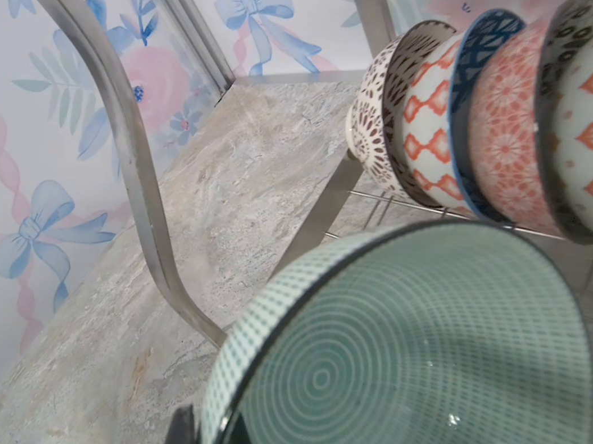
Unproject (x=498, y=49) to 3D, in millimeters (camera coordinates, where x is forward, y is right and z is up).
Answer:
(230, 103, 86)

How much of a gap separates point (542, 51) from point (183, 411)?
0.684 feet

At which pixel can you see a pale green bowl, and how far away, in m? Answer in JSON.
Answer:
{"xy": [401, 390], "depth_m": 0.139}

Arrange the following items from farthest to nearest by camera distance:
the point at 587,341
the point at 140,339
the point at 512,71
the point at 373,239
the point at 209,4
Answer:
the point at 209,4
the point at 140,339
the point at 512,71
the point at 587,341
the point at 373,239

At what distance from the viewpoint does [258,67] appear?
24.52 inches

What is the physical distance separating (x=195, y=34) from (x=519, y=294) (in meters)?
0.610

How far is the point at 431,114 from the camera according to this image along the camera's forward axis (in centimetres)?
22.7

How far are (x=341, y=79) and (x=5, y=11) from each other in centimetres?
42.7

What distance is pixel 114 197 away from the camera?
0.569 metres

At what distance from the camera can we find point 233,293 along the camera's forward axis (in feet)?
1.205

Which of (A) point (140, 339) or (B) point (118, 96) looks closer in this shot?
(B) point (118, 96)

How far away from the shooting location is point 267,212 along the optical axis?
1.359 feet

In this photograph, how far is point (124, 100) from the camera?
169 mm

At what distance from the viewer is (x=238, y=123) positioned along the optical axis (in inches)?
21.32

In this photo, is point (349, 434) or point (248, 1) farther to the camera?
point (248, 1)

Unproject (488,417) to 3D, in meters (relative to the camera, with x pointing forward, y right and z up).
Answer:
(0.136, 0.057, -0.056)

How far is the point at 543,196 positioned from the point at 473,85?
0.206 feet

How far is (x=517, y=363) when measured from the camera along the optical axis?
13.2 centimetres
